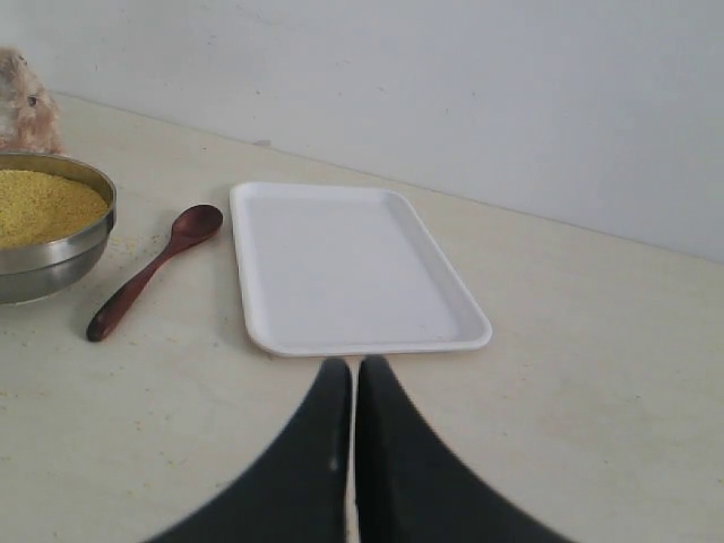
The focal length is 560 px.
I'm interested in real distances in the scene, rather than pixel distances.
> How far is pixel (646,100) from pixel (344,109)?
~32.7 centimetres
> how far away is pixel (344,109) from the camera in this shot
~66.4 centimetres
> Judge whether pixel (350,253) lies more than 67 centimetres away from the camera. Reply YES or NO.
NO
